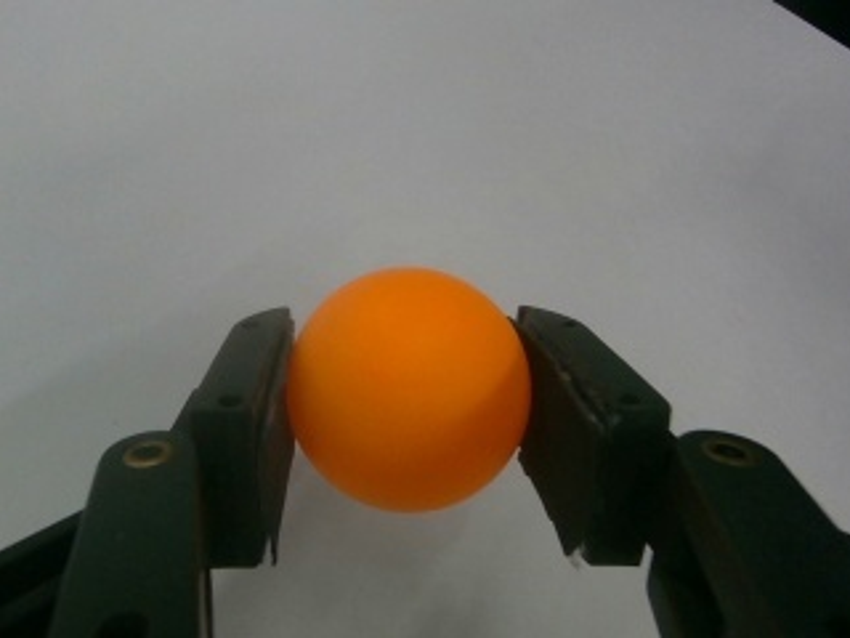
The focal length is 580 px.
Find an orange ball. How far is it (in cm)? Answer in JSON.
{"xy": [407, 386], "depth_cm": 6.8}
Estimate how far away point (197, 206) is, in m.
0.167
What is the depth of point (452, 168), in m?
0.201
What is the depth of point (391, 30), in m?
0.234
